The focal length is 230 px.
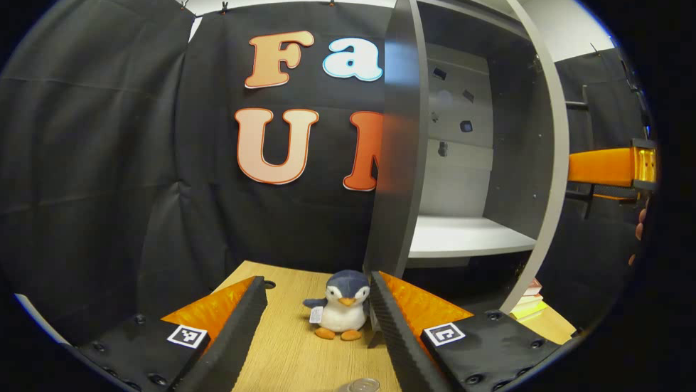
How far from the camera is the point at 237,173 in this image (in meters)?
0.788

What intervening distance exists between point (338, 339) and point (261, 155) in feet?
2.369

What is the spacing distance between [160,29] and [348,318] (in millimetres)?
1337

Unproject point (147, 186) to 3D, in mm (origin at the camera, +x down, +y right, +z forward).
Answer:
(-17, -698, 570)

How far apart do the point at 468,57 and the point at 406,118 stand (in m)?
0.529

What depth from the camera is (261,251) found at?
33.30 inches

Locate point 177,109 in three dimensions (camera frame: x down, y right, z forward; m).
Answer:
(-0.379, -0.669, 0.651)

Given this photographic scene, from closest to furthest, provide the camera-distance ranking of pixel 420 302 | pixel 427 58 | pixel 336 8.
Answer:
pixel 420 302, pixel 427 58, pixel 336 8

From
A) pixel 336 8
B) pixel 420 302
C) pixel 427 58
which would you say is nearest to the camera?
pixel 420 302

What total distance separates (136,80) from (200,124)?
356mm

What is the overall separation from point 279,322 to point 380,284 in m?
0.532

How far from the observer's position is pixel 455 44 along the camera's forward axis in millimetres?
521

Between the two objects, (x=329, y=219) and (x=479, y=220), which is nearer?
(x=479, y=220)

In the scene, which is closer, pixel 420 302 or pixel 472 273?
pixel 420 302

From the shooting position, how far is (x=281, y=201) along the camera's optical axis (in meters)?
0.794

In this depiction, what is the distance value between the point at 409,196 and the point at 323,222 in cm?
51.0

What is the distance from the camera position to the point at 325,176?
2.568 feet

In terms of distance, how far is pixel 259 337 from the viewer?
1.414 ft

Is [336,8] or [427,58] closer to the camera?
[427,58]

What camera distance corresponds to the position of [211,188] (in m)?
0.806

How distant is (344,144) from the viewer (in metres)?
0.762

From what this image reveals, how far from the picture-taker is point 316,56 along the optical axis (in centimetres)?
72.2

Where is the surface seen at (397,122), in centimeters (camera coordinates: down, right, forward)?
(-17.6, 11.2, 46.0)
